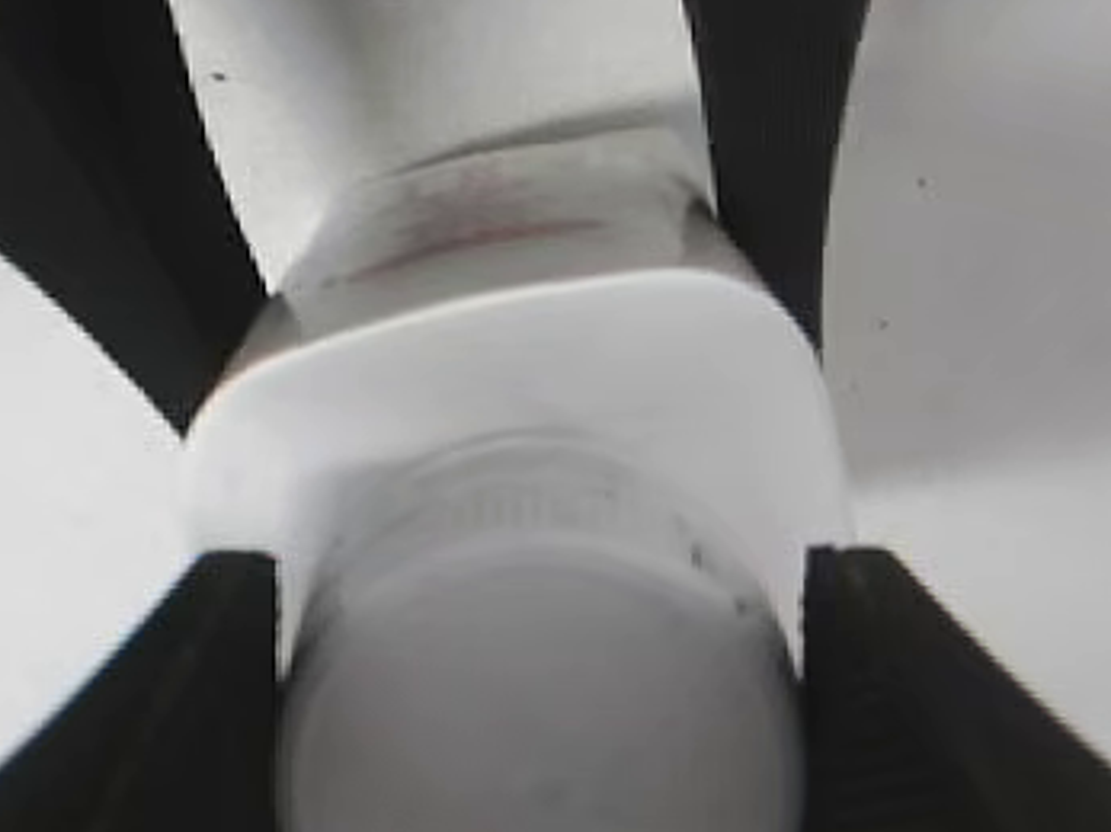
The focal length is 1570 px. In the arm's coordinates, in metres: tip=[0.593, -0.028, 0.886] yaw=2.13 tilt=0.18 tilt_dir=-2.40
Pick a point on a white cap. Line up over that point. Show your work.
White cap: pixel (539, 795)
Going straight down, the gripper lands at: (546, 671)
Gap right in the picture ~ 0.001 m
Gap up in the picture ~ -0.003 m
Picture right, in the arm's axes = (cos(yaw), sin(yaw)) = (cos(2.13), sin(2.13)) = (-0.531, 0.848)
Picture up, in the arm's axes = (-sin(yaw), cos(yaw)) = (-0.848, -0.531)
Move = gap right * picture right + gap up * picture up = 0.001 * (-0.531, 0.848) + (-0.003) * (-0.848, -0.531) = (0.002, 0.002) m
Goal = tip + move = (0.593, -0.028) + (0.002, 0.002) = (0.595, -0.026) m
Distance to move = sqrt(0.002**2 + 0.002**2) = 0.003 m
Lined up before moving (within 0.02 m)? 0.003 < 0.02, so yes
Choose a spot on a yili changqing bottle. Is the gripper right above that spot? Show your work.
Yili changqing bottle: pixel (526, 379)
Going straight down, the gripper lands at: (546, 671)
Gap right in the picture ~ -0.002 m
Gap up in the picture ~ 0.020 m
Picture right, in the arm's axes = (cos(yaw), sin(yaw)) = (cos(2.13), sin(2.13)) = (-0.531, 0.848)
Picture up, in the arm's axes = (-sin(yaw), cos(yaw)) = (-0.848, -0.531)
Move = gap right * picture right + gap up * picture up = -0.002 * (-0.531, 0.848) + 0.020 * (-0.848, -0.531) = (-0.016, -0.012) m
Goal = tip + move = (0.593, -0.028) + (-0.016, -0.012) = (0.577, -0.040) m
Distance to move = sqrt((-0.016)**2 + (-0.012)**2) = 0.02000 m
Lined up (within 0.02 m)? 0.02000 >= 0.02, so no
